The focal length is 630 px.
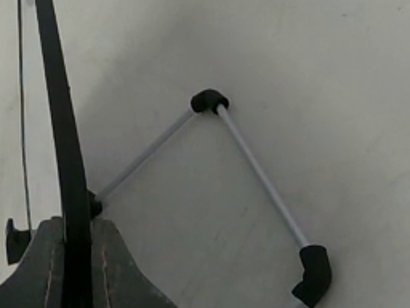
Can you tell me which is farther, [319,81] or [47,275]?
[319,81]

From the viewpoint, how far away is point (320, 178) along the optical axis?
0.990ft

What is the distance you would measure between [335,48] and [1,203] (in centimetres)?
29.8

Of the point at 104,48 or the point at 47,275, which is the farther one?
the point at 104,48

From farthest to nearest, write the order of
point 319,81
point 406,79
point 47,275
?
point 319,81 → point 406,79 → point 47,275

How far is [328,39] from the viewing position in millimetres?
343

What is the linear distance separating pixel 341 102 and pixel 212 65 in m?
0.107

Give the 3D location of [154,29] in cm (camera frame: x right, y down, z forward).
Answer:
(-3.8, -9.2, 46.7)

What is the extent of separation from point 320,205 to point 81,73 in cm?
28.4

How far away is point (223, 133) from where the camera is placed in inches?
14.15

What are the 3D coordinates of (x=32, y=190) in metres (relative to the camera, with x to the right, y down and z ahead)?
(-0.134, 0.028, 0.472)

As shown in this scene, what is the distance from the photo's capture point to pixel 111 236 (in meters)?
0.128

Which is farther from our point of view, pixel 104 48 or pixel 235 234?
pixel 104 48

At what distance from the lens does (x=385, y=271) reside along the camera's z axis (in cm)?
25.9

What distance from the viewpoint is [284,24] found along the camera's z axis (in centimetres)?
37.3

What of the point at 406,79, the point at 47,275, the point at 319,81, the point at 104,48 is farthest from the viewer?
the point at 104,48

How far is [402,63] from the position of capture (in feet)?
1.000

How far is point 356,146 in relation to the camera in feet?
0.979

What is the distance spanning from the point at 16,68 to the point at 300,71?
1.193 feet

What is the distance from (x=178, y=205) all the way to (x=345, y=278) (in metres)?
0.112

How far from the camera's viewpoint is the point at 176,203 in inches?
13.98

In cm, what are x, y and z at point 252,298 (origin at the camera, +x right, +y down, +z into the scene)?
(2.0, 6.6, 29.0)
